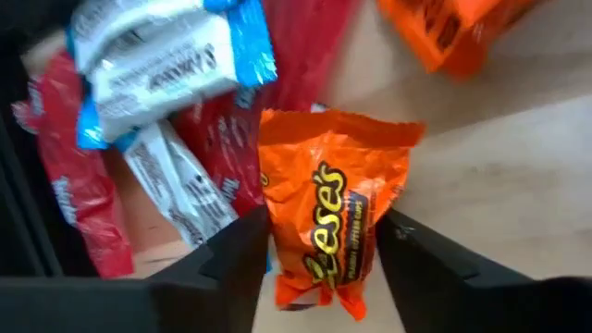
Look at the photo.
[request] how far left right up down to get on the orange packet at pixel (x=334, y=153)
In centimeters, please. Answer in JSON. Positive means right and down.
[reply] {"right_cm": 0.1, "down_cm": -2.9}
